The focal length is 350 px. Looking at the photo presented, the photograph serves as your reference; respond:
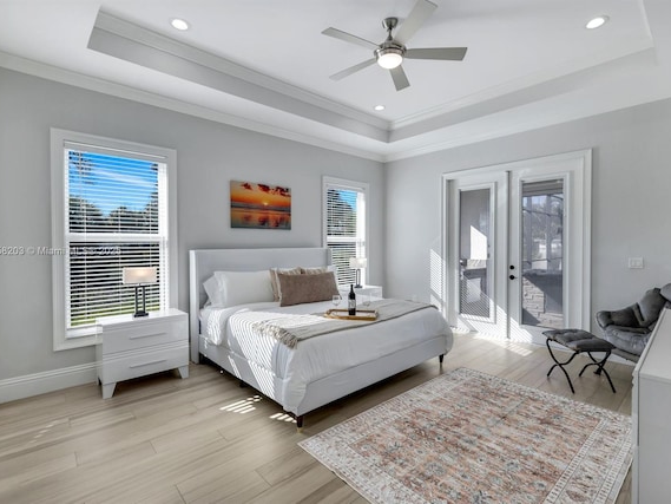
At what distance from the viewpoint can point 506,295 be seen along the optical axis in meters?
4.63

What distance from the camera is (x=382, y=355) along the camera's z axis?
9.77 feet

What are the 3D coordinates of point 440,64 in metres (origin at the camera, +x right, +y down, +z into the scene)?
(1.05, -1.87, 3.41)

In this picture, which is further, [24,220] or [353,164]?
[353,164]

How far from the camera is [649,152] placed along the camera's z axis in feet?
11.4

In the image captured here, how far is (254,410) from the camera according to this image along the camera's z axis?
2.82 m

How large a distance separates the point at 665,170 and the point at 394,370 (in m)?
3.41

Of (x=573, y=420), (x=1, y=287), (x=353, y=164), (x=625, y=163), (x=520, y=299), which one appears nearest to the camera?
(x=573, y=420)

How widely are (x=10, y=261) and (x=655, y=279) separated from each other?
607cm

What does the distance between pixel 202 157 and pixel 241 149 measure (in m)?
0.52

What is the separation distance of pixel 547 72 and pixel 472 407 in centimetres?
339

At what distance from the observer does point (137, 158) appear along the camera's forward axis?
143 inches

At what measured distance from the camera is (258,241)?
15.0 feet

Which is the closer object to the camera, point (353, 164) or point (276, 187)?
point (276, 187)

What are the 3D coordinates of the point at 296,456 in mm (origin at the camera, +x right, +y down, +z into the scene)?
(-241, 1288, 2193)

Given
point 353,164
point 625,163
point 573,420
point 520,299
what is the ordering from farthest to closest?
1. point 353,164
2. point 520,299
3. point 625,163
4. point 573,420

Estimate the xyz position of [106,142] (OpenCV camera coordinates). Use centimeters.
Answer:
(-219, -106, 341)

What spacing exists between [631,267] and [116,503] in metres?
4.80

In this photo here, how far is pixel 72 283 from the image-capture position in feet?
10.8

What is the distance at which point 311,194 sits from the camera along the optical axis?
5.11 m

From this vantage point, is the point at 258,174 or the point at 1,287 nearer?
the point at 1,287

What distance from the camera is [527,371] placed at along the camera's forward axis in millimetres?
3513

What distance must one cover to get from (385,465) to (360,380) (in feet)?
2.68
